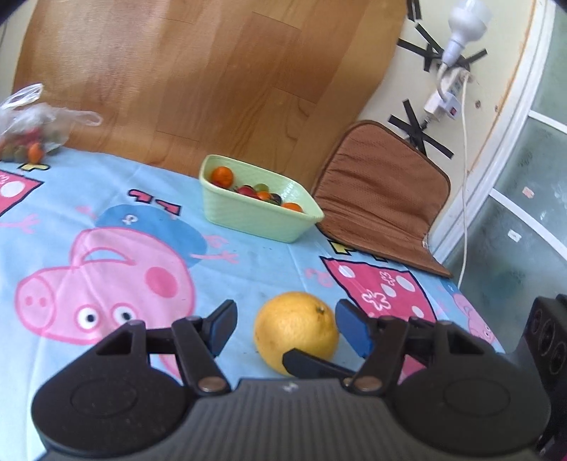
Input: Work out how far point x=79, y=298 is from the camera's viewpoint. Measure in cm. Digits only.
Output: 15.2
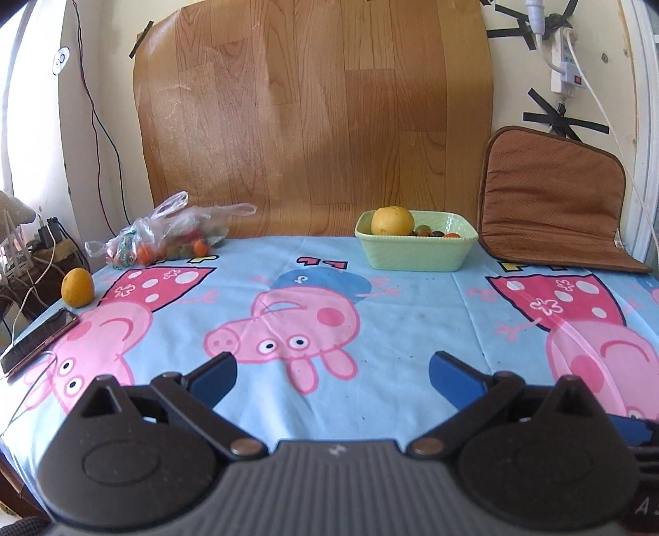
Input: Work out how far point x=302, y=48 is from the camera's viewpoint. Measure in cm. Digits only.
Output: 44.3
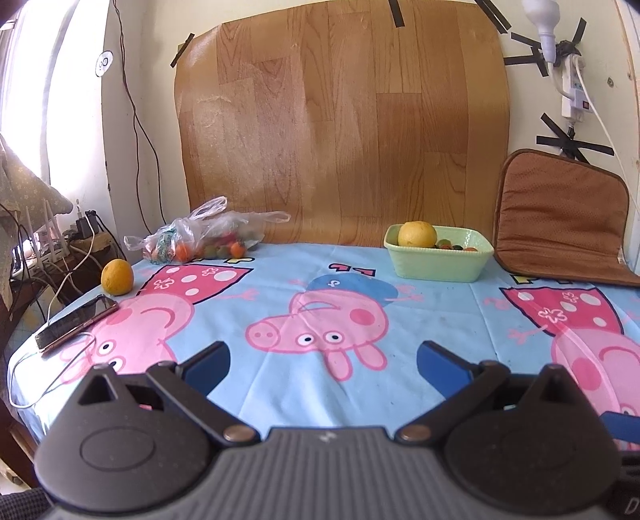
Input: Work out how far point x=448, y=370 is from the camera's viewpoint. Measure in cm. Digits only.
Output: 11.1
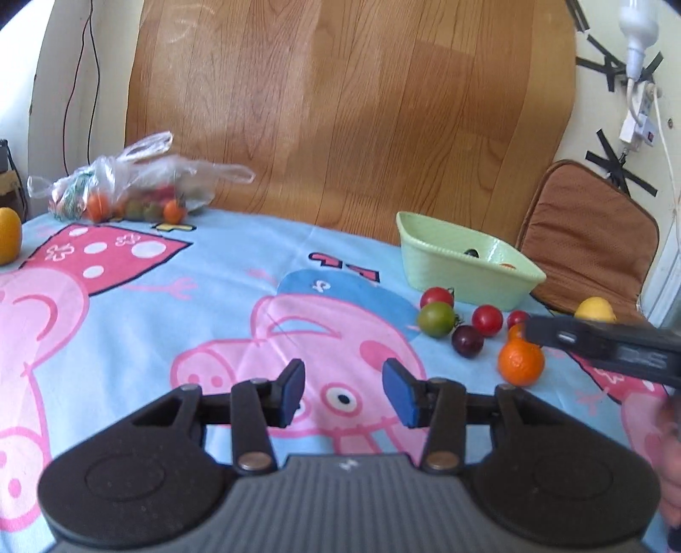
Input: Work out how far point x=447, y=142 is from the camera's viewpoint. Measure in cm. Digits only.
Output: 42.2
